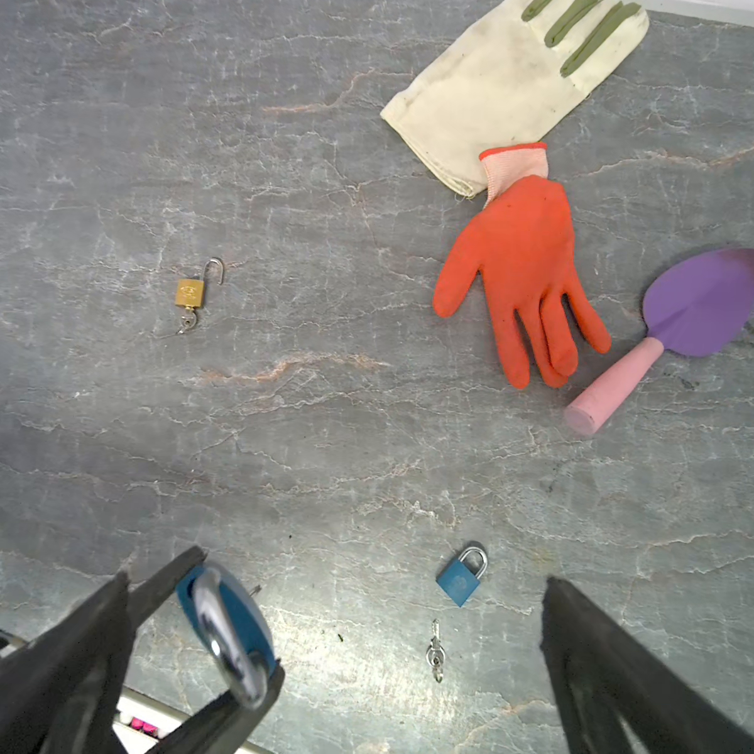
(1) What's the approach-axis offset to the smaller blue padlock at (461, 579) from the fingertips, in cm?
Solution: Still 15.9 centimetres.
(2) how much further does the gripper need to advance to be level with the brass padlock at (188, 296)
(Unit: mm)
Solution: Roughly 322 millimetres ahead of the tips.
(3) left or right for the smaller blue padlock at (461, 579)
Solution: The answer is right.
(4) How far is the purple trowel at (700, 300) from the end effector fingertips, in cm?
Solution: I estimate 41.4 centimetres.
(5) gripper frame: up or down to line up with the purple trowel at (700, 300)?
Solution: In the gripper's own frame, pointing straight at the purple trowel at (700, 300) requires the gripper to move down.
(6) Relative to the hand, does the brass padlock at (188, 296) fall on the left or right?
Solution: From what I can see, left.
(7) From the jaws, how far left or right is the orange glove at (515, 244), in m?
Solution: 0.159 metres to the right.
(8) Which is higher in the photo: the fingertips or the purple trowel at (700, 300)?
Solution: The purple trowel at (700, 300) is higher in the photo.
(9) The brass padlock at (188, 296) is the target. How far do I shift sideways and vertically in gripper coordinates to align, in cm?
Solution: The sideways and vertical offset from the gripper's axis to the brass padlock at (188, 296) is 13.4 centimetres to the left and 4.0 centimetres down.
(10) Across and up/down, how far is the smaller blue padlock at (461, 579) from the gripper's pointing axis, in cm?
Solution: It's 10.0 centimetres to the right and 20.0 centimetres down.
